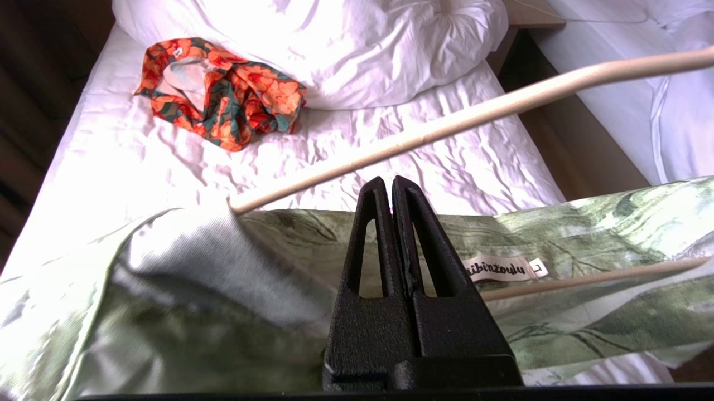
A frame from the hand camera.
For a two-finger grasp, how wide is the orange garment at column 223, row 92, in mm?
223
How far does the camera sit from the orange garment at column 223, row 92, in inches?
32.5
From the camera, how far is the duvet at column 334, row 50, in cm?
85.9
